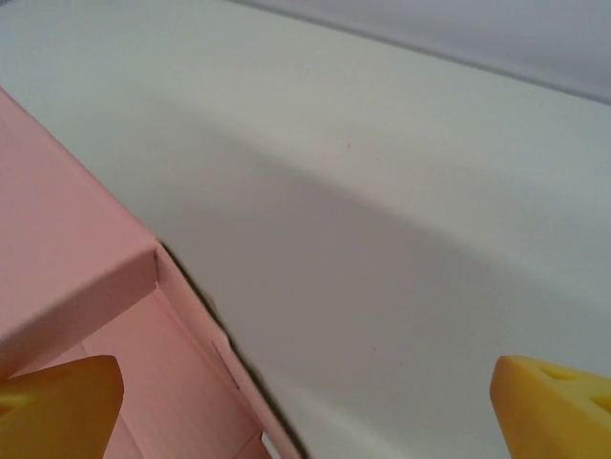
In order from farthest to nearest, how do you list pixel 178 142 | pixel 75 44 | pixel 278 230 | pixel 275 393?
pixel 75 44 > pixel 178 142 > pixel 278 230 > pixel 275 393

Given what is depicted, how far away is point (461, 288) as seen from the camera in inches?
10.53

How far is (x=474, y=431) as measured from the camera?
0.714ft

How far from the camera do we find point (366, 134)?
360 mm

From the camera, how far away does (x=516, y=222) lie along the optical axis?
11.59 inches

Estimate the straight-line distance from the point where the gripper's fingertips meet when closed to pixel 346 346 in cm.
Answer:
16.4

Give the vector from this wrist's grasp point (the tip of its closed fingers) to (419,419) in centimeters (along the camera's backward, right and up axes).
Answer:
(-13.0, 6.7, -7.9)

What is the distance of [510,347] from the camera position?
0.796 feet

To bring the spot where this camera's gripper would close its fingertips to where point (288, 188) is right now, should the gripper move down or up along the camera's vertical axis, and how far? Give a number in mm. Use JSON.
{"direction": "up", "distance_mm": 71}

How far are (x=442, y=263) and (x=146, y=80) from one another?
38.2cm

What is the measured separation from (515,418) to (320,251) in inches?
8.31

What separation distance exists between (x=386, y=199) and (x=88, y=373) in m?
0.267

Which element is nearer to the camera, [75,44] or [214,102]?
[214,102]

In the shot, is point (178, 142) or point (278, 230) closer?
point (278, 230)

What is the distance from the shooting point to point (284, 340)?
25.5 centimetres

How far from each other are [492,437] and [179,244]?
25.4cm

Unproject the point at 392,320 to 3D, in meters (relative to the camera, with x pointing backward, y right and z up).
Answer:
(-0.258, 0.059, -0.064)

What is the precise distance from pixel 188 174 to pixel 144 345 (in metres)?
0.157

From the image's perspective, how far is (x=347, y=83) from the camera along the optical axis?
15.96 inches

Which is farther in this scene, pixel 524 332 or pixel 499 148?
pixel 499 148

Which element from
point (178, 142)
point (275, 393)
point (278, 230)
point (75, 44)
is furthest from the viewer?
point (75, 44)

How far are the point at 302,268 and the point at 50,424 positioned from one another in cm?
22.0

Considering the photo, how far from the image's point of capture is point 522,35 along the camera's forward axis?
1.301ft

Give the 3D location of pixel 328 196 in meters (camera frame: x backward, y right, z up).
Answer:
(-0.321, 0.018, 0.028)

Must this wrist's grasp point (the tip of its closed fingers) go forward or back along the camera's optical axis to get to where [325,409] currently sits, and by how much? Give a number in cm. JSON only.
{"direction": "forward", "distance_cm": 13.6}

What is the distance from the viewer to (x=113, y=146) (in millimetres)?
373

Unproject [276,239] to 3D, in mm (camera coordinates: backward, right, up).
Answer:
(-300, -25, -9)
